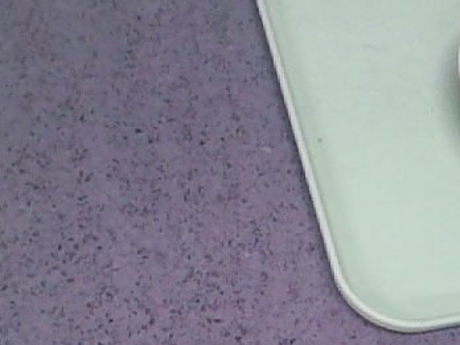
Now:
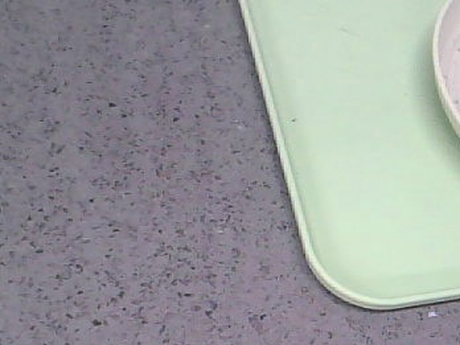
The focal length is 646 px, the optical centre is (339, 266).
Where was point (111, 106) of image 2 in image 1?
[138, 132]
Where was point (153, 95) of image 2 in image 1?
[179, 120]
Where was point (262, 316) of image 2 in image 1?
[292, 340]
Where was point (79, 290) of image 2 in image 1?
[110, 318]
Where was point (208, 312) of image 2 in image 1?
[237, 338]
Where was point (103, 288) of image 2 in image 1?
[134, 316]
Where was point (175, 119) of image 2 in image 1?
[201, 143]
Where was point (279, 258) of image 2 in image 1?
[308, 281]
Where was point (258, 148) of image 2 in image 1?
[284, 170]
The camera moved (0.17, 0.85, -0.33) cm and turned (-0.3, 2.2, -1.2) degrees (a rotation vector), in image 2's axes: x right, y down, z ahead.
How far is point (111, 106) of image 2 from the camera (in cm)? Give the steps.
In image 1: (138, 132)
Lens distortion: small
Corrected for the turn = (138, 132) rotated by (0.3, -2.2, 1.2) degrees = (113, 122)
Disparity in y = 122 − 106 = 16 px
Pixels from centre = 122 − 266 = -144 px
Depth = (focal length × move down − pixels from centre × move ahead) ÷ disparity = (646 × 0.85 − (-144) × (-0.33)) ÷ 16 = (549.1 − 47.52) ÷ 16 = 501.58 ÷ 16 = 31.3 cm
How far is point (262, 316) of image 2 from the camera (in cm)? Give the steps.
In image 1: (292, 340)
Lens distortion: small
Corrected for the turn = (292, 340) rotated by (0.3, -2.2, 1.2) degrees = (266, 336)
Disparity in y = 336 − 316 = 20 px
Pixels from centre = 336 − 266 = 70 px
Depth = (focal length × move down − pixels from centre × move ahead) ÷ disparity = (646 × 0.85 − 70 × (-0.33)) ÷ 20 = (549.1 − (-23.1)) ÷ 20 = 572.2 ÷ 20 = 28.6 cm
